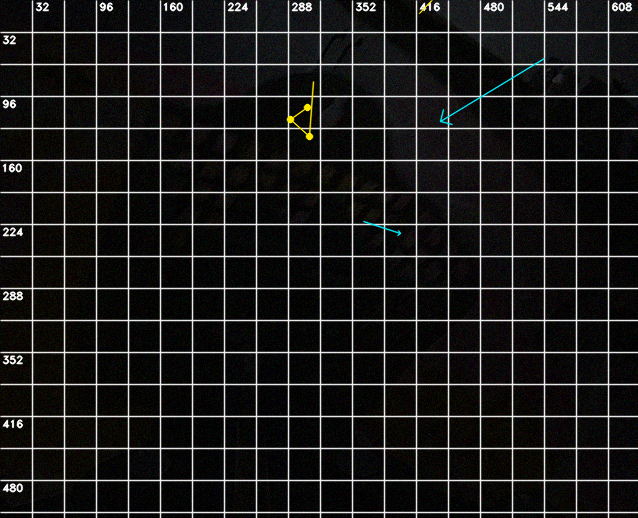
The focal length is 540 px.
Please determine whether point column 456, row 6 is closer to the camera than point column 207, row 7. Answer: No
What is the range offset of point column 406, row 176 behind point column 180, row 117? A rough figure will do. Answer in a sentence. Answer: Point column 406, row 176 is farther from the camera than point column 180, row 117 by 65 cm.
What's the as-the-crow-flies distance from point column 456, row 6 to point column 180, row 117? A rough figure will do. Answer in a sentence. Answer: Point column 180, row 117 lies at a distance from point column 456, row 6 of about 163 cm.
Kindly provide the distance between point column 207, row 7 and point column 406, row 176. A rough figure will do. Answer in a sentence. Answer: The estimated distance from point column 406, row 176 to point column 207, row 7 is 82 cm.
